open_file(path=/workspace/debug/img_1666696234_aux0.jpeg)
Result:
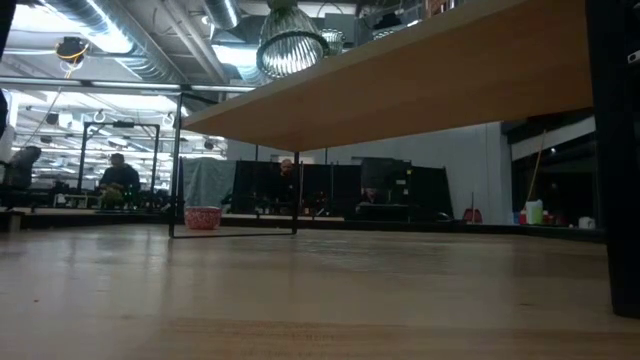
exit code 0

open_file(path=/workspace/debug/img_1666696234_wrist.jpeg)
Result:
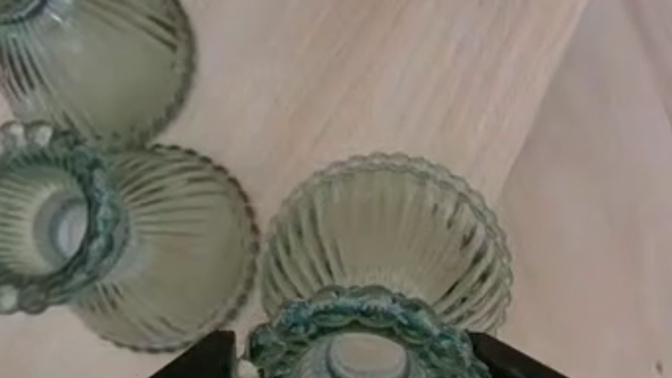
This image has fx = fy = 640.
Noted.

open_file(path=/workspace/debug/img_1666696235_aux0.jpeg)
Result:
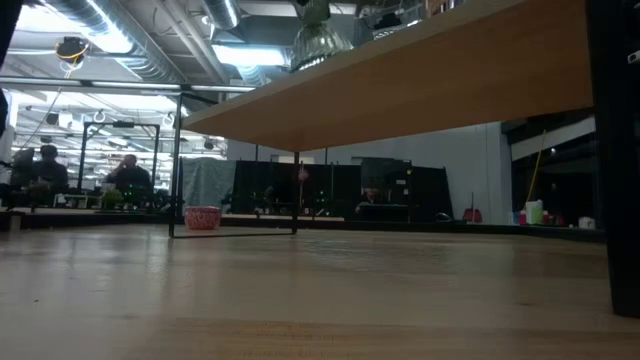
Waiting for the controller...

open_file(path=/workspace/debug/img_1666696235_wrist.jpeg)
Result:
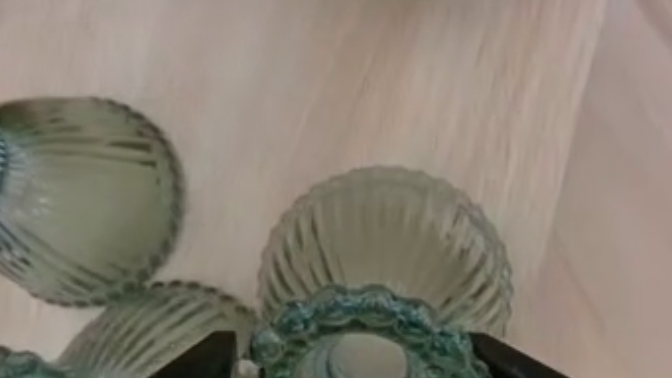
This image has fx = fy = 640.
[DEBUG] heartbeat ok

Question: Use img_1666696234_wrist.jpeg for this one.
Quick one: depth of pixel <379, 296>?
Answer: 8.9 cm

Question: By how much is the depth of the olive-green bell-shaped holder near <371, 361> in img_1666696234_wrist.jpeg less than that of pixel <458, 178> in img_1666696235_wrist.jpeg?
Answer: 10.0 cm

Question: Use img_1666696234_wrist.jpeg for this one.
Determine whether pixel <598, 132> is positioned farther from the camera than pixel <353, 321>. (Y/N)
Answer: Y

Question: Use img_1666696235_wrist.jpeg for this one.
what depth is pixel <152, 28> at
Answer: 22.1 cm

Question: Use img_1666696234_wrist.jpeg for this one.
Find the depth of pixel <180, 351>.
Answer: 20.7 cm

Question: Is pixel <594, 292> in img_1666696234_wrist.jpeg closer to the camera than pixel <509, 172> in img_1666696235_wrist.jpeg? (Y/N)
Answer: N

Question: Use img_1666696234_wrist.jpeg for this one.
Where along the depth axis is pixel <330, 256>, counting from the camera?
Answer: 10.3 cm

